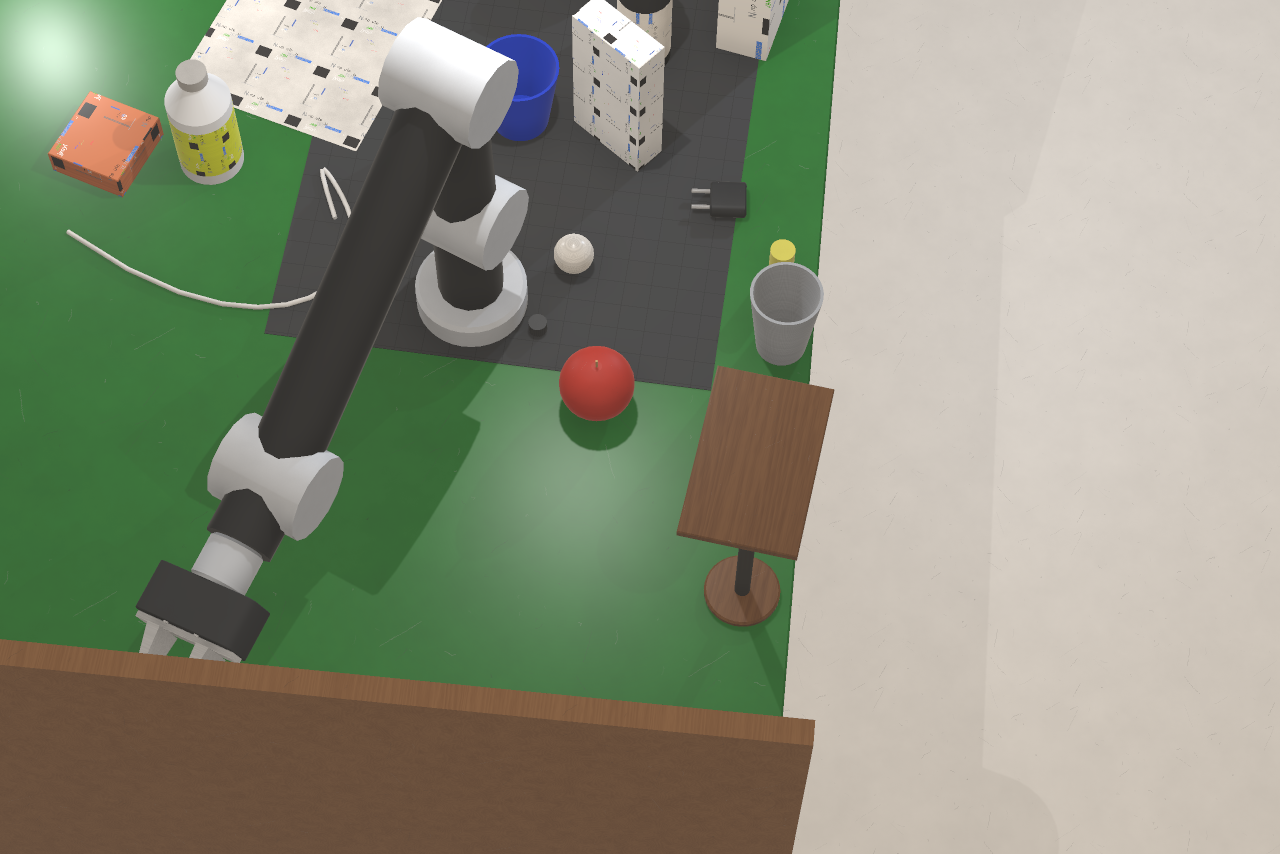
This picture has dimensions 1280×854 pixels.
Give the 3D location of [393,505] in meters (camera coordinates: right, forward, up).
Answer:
(-0.234, 2.390, -0.075)

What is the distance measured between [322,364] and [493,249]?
0.224m

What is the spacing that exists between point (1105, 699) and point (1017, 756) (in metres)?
0.136

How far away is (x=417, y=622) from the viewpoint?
2333 millimetres

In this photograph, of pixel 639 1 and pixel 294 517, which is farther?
pixel 639 1

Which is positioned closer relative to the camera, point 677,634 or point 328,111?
point 677,634

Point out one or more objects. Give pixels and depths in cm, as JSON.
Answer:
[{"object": "charger", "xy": [725, 199], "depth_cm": 253.7}, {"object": "cap", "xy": [537, 325], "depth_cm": 246.9}]

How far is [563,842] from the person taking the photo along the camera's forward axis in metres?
2.063

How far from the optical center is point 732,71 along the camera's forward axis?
2.632 metres

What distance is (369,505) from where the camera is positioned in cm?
238.9

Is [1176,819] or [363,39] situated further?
[1176,819]

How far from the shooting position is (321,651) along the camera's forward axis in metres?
2.318

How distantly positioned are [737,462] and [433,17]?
779 mm

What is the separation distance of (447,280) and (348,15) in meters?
0.403

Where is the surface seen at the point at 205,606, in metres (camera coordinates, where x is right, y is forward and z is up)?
(-0.380, 2.199, -0.157)

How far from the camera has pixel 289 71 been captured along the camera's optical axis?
262.6 centimetres

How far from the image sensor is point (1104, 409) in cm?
327.7

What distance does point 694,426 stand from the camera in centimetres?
243.4
